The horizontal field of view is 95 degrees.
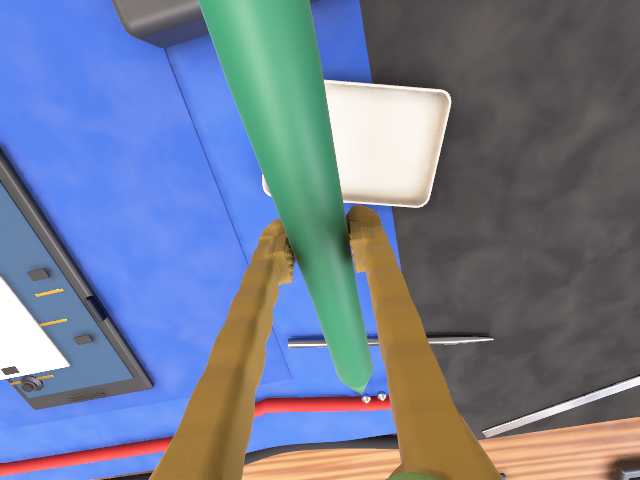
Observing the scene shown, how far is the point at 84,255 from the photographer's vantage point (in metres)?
0.28

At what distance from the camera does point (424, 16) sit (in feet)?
0.68

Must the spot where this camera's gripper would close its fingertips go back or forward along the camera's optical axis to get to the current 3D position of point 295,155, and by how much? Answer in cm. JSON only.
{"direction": "back", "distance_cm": 6.2}

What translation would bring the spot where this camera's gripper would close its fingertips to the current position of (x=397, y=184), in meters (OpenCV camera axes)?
(0.066, -0.044, 0.080)

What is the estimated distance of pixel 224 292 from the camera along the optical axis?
29.9 cm

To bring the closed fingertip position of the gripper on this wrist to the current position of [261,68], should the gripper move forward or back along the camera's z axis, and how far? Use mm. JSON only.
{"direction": "back", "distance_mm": 79}

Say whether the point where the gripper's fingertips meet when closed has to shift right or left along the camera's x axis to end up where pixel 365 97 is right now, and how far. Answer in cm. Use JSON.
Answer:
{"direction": "right", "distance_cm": 3.4}

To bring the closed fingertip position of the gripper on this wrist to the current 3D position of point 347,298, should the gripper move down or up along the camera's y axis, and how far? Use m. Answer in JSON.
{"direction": "down", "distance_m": 0.036}

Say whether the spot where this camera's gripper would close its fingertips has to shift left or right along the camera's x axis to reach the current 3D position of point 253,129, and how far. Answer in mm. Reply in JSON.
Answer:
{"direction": "left", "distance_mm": 26}

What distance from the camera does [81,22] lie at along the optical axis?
0.21m

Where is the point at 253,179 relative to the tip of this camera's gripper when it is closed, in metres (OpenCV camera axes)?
(-0.059, -0.049, 0.081)

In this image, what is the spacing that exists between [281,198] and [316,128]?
32mm

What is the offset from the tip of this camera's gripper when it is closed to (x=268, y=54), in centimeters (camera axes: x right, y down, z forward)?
(-1.7, -5.5, -8.1)

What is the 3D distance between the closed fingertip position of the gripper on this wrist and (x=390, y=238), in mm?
122

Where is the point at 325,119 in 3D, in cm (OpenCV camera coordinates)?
(0.2, -4.6, 11.3)

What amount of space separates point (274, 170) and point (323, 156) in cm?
2.0

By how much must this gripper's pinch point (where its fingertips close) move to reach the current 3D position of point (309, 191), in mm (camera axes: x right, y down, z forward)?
(-5, -16, -52)

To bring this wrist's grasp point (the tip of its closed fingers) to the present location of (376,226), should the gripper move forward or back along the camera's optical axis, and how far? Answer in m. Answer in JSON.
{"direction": "back", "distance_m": 0.024}

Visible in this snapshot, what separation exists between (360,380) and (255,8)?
21.1cm

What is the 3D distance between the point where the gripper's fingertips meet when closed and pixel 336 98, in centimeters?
11.9
